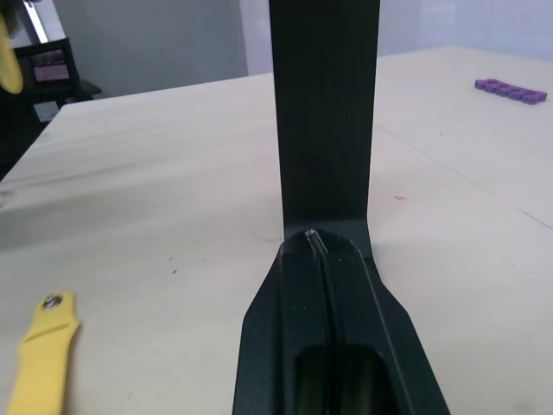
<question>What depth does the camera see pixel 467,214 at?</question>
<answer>approx. 220 mm</answer>
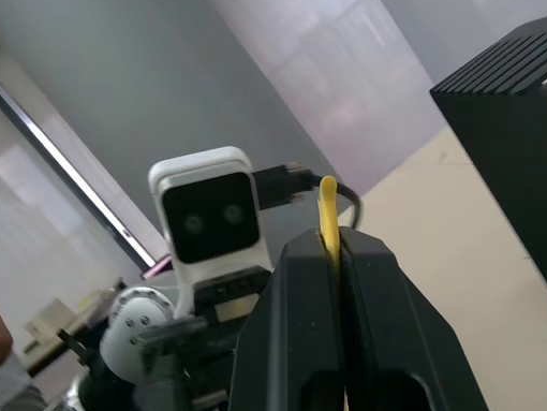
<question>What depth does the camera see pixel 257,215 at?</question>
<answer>approx. 197 mm</answer>
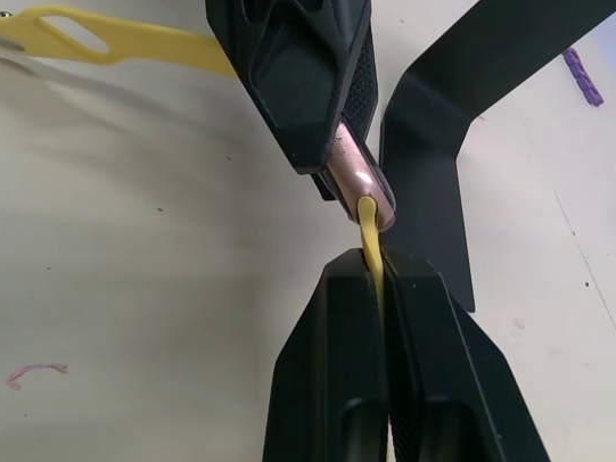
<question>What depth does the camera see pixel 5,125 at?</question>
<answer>approx. 119 mm</answer>
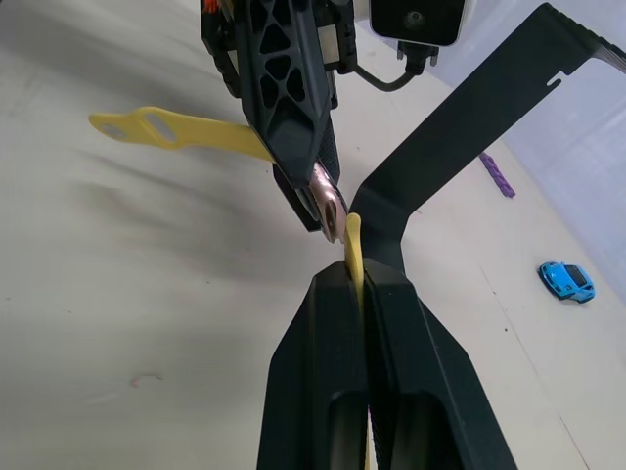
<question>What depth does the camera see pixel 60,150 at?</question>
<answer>approx. 174 mm</answer>
